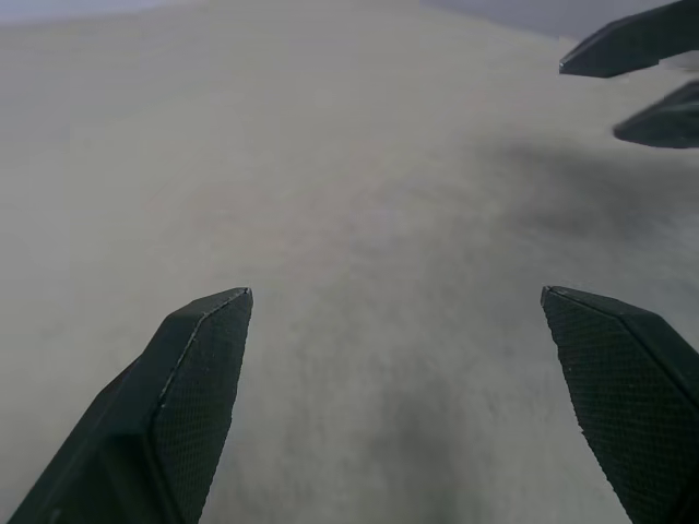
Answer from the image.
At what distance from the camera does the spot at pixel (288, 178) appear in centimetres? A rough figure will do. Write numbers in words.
twenty-five centimetres
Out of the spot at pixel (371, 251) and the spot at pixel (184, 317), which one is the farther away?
the spot at pixel (371, 251)
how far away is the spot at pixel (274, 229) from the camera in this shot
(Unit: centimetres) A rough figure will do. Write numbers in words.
twenty-one centimetres
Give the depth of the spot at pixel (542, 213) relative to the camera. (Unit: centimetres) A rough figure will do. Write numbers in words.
twenty-three centimetres
